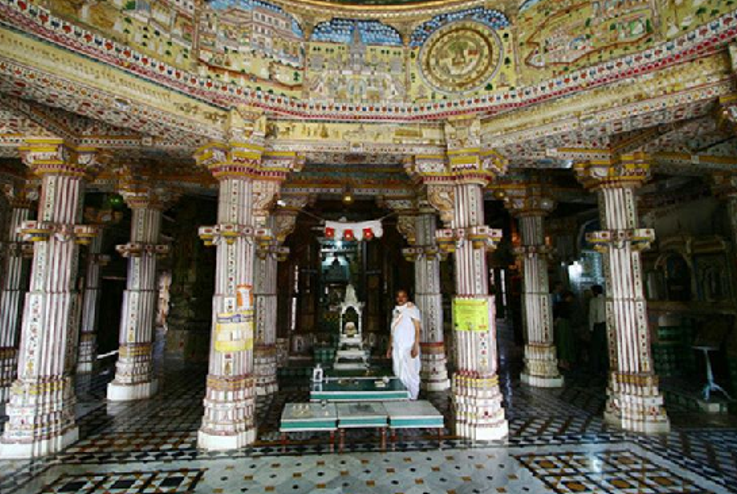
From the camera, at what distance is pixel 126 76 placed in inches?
195

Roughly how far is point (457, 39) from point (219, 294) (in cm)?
579

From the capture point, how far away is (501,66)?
21.1 feet

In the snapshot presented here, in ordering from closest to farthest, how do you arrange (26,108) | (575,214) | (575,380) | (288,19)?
(26,108) < (288,19) < (575,380) < (575,214)

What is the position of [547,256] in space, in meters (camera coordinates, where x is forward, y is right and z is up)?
(10.02, 4.51, -0.23)

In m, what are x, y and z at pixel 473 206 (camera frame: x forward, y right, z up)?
(6.65, 1.78, 0.69)

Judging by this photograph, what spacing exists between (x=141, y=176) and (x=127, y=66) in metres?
4.13

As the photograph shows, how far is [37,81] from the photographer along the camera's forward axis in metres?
4.20

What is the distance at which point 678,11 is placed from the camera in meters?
5.21

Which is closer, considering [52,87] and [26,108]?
[52,87]

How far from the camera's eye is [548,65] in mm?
6107

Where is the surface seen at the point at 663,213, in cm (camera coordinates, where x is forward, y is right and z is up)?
(1036, 765, 89)

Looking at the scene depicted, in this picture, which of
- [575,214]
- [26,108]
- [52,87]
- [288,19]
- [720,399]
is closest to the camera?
[52,87]

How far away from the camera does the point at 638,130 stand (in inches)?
253

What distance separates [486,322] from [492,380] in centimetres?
93

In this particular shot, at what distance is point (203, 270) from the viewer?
13514mm

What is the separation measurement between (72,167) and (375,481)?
259 inches

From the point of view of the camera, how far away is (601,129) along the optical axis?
5833 millimetres

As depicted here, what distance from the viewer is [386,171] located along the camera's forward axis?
9.35 m

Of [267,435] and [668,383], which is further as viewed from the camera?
[668,383]

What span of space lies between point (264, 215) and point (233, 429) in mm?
3313

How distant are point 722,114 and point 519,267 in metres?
5.87
